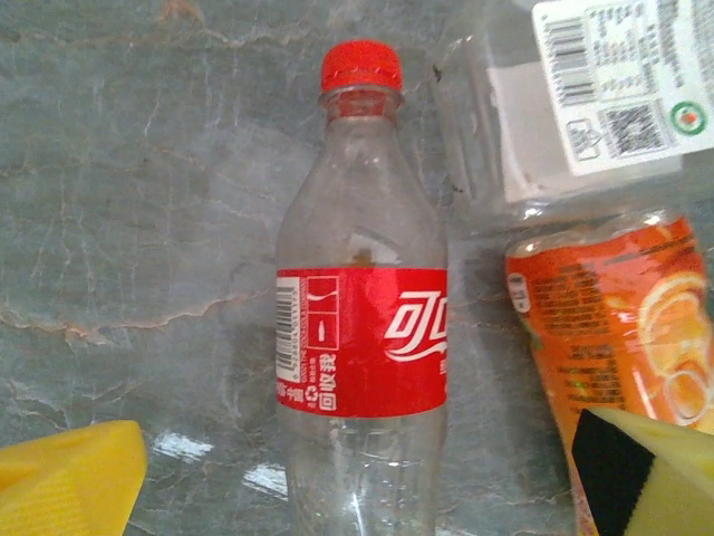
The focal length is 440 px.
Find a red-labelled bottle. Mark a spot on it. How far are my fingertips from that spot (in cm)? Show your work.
Where the fingertips would meet: pixel (357, 431), depth ~ 9.4 cm
Red-labelled bottle: pixel (359, 336), depth ~ 13.2 cm
Ahead = object depth - fingertip depth = 13.2 - 9.4 = 3.8 cm
Right of the fingertips ~ 0.1 cm
Down from the fingertips ~ -1.4 cm
Total distance = sqrt(ahead**2 + right**2 + down**2) = sqrt(3.8**2 + 0.1**2 + (-1.4)**2) = 4.1 cm
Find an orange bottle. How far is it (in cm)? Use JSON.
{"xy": [625, 324], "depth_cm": 13.8}
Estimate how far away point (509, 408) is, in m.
0.20
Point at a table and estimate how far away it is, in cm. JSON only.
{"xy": [135, 223], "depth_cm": 19.1}
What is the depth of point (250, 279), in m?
0.19
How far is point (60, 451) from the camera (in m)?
0.08
